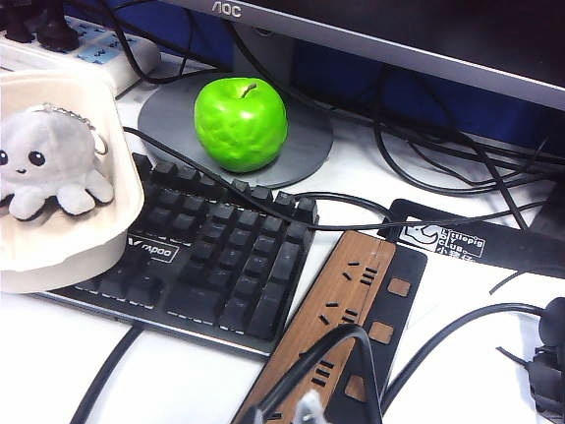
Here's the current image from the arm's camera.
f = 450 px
Measured along the approach axis, the fingertips are short of the octopus by 20 cm.
Measured left/right from the fingertips, the octopus sits 17 cm left.
Along the gripper's pointing direction, the green apple lies ahead of the fingertips by 29 cm.
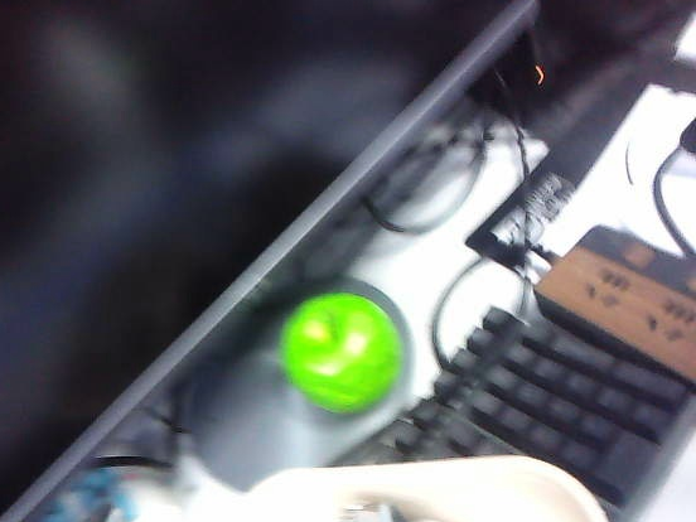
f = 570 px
Measured along the approach axis, the fingertips are short of the green ball by 24 cm.
Measured left/right from the fingertips, the green ball sits 3 cm right.
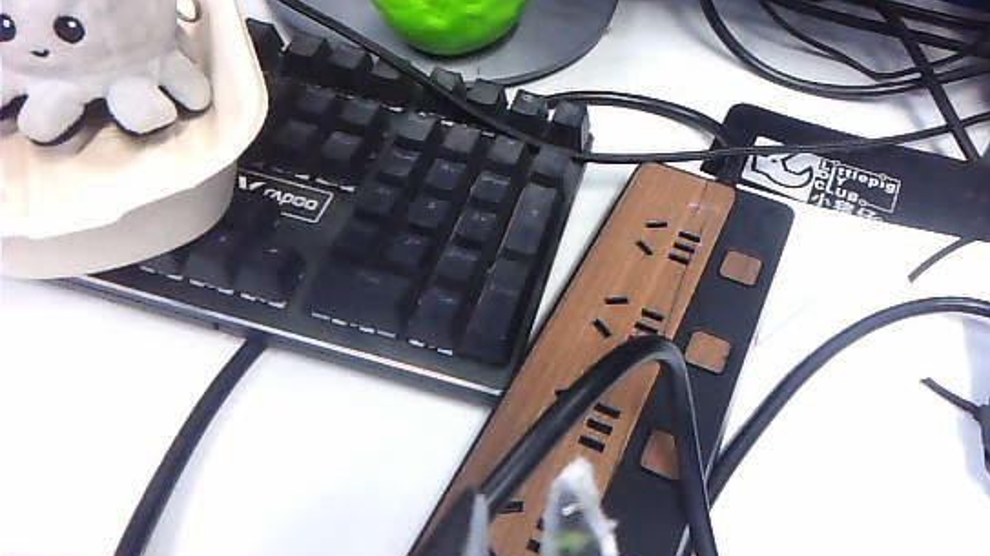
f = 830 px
Measured along the approach axis, the fingertips are short of the octopus by 20 cm.
Measured left/right from the fingertips, the octopus sits 17 cm left.
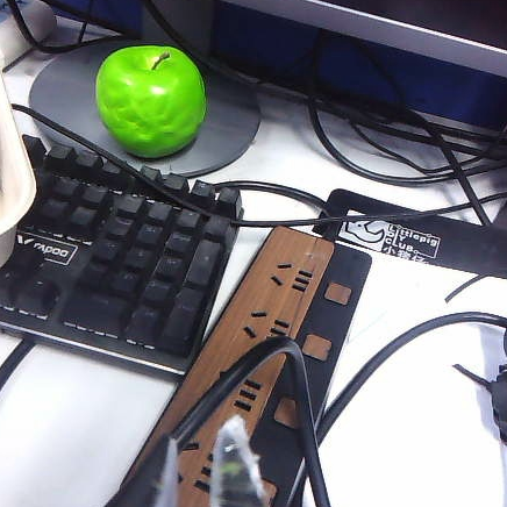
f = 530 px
Measured along the approach axis, the fingertips are short of the green apple by 29 cm.
Measured left/right from the fingertips, the green apple sits 6 cm left.
